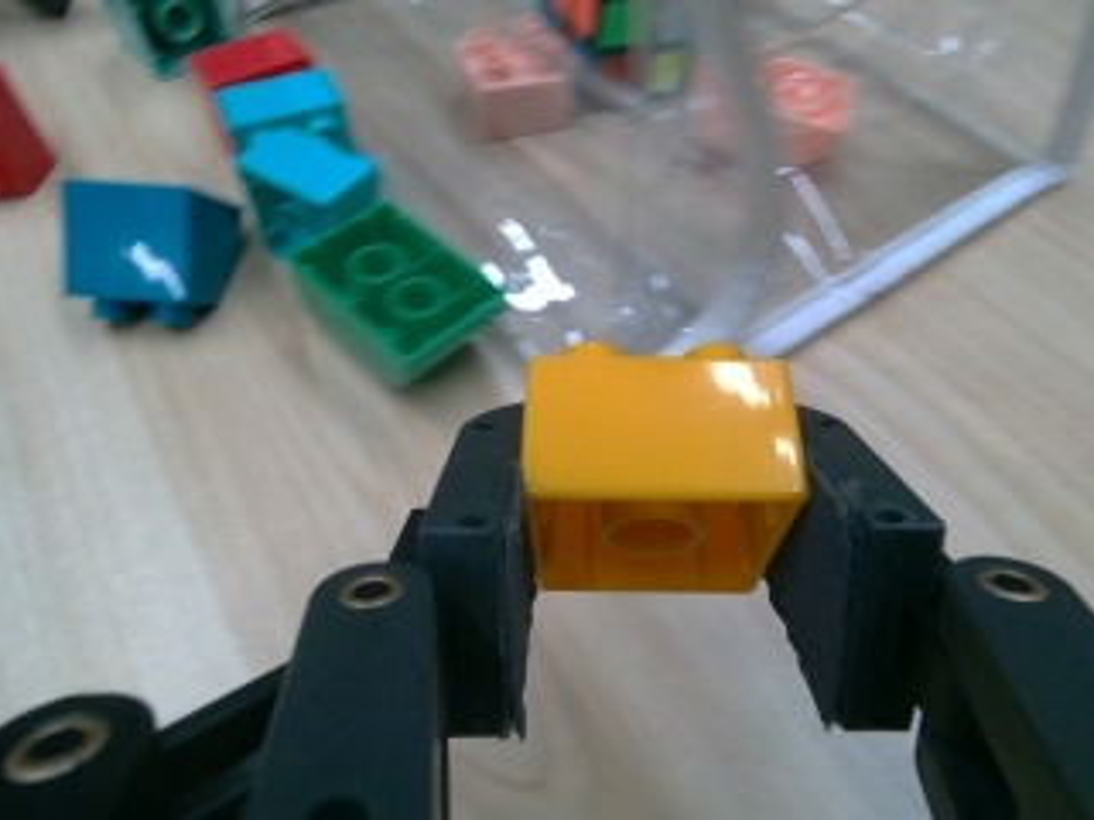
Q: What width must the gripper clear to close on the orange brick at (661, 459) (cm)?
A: around 3.0 centimetres
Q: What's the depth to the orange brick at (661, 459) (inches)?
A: around 3.1 inches
